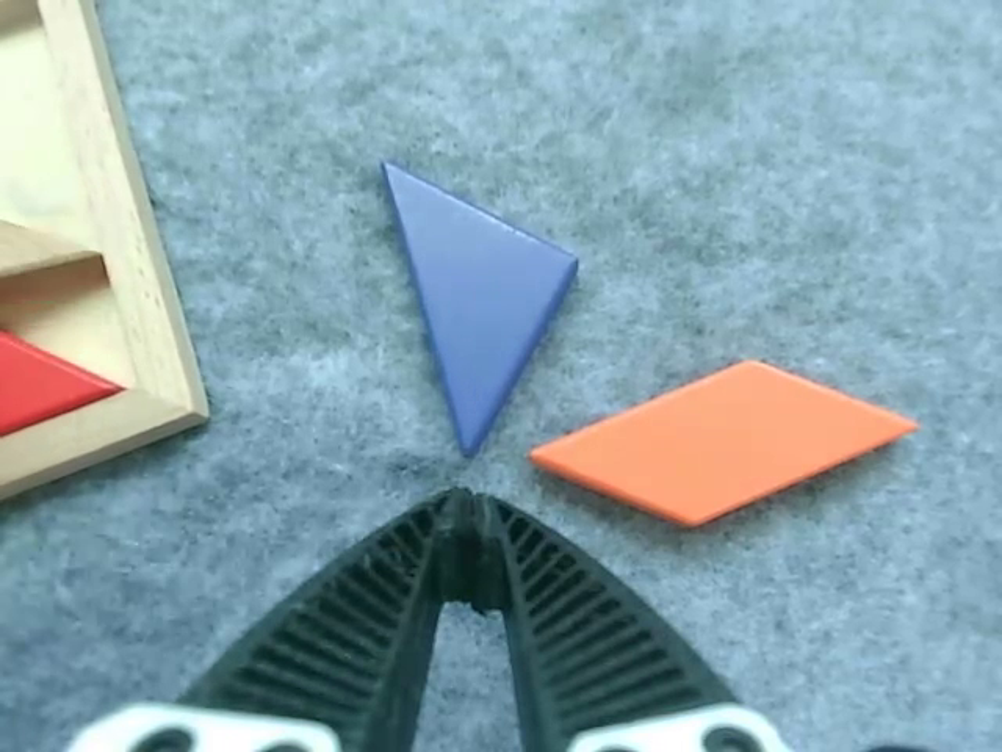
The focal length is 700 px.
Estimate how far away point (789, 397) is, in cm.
13.7
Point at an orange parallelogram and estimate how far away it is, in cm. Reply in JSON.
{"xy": [720, 441], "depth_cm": 13.5}
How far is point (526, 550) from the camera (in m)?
0.11
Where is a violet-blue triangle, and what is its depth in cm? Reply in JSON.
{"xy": [478, 300], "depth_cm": 14.3}
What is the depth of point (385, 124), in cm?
16.0
